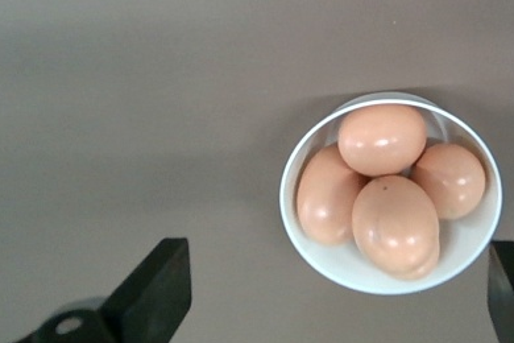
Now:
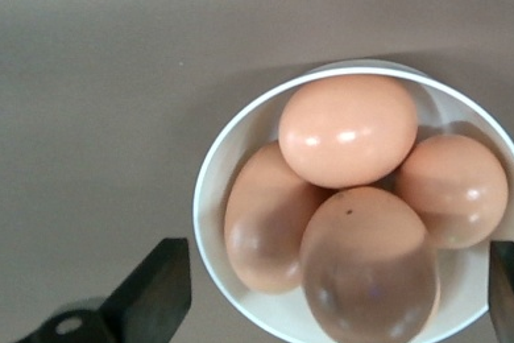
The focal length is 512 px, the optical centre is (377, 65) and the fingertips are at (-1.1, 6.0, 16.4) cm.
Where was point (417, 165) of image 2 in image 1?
[425, 162]
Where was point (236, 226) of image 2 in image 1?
[306, 199]
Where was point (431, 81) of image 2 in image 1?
[438, 109]
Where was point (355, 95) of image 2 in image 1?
[387, 117]
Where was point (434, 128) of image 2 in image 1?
[437, 139]
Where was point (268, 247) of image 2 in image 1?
[328, 213]
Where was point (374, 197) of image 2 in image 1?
[400, 182]
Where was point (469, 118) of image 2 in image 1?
[462, 134]
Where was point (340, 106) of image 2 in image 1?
[378, 123]
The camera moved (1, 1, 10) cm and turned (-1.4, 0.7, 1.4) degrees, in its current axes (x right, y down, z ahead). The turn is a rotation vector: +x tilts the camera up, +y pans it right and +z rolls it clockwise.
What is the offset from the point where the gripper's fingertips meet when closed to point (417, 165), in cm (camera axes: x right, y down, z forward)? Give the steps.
In image 1: (425, 162)
Lens distortion: small, but there's too little parallax to triangulate reliably
Depth ≈ 18.7 cm
Right of the camera = (x − centre x) × depth / focal length = (417 − 377) × 18.7 / 512 = 1.5 cm
Down from the camera = (y − centre y) × depth / focal length = (165 − 65) × 18.7 / 512 = 3.7 cm
From the fingertips = (right, down, depth) − fingertips = (1.5, 3.7, 18.7) − (-1.1, 6.0, 16.4) = (2.6, -2.3, 2.3) cm
If I closed now, would that point be between the fingertips? no
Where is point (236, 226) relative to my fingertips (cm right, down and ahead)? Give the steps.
In image 1: (306, 199)
Lens distortion: small
Corrected for the turn = (306, 199) rotated by (1.4, -0.7, -1.4) degrees = (303, 188)
Parallax in x = 303 − 236 = 67 px
Pixels from centre = 303 − 377 = -74 px
Depth = (focal length × move right − pixels from centre × move ahead) / parallax = (512 × 1 − (-74) × 10) / 67 = (512 − (-740)) / 67 = 1252 / 67 = 18.7 cm
Right of the camera = (x − centre x) × depth / focal length = (236 − 377) × 18.7 / 512 = -5.1 cm
Down from the camera = (y − centre y) × depth / focal length = (226 − 65) × 18.7 / 512 = 5.9 cm
From the fingertips = (right, down, depth) − fingertips = (-5.1, 5.9, 18.7) − (-1.1, 6.0, 16.4) = (-4.0, -0.1, 2.3) cm
If I closed now, would that point be between the fingertips? no
